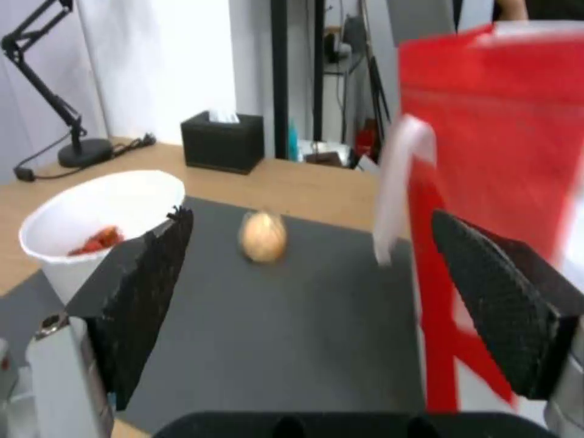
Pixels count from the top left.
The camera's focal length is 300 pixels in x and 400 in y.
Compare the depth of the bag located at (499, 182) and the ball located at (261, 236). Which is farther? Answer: The ball
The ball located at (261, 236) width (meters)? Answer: ~0.084 m
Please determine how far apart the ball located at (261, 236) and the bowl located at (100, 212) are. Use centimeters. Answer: ~31.1 cm
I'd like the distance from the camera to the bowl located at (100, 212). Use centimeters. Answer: ~55.2 cm
